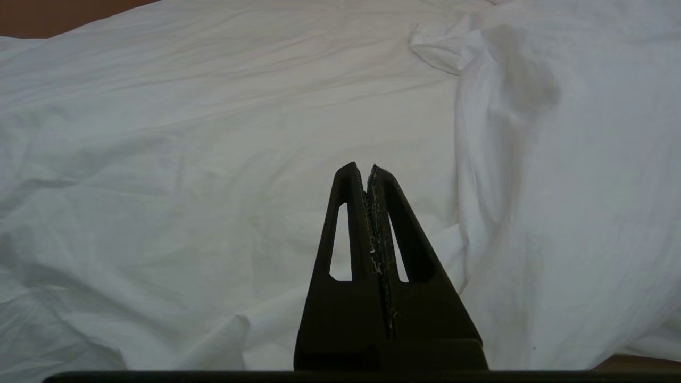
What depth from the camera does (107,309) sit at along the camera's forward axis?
0.403 meters

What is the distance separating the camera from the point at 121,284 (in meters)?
0.378

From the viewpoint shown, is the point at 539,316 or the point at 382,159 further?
the point at 382,159

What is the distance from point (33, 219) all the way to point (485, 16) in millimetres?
767

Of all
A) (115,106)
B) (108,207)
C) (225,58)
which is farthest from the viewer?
(225,58)

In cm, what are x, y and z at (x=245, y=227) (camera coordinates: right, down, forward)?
(-10.6, 3.8, 37.2)

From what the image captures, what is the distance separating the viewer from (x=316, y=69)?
1.806ft

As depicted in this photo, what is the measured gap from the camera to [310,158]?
1.275 ft

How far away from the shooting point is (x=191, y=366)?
339 millimetres

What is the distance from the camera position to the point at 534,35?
1.331 feet

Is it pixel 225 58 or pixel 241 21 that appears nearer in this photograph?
pixel 225 58

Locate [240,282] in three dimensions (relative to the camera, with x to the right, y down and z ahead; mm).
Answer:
(-108, 95, 365)

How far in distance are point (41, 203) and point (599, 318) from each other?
1.894 ft

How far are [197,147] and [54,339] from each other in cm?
31.8

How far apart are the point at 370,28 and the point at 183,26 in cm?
45.8

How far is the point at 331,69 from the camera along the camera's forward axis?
55.8 centimetres

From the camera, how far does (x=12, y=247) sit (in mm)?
396
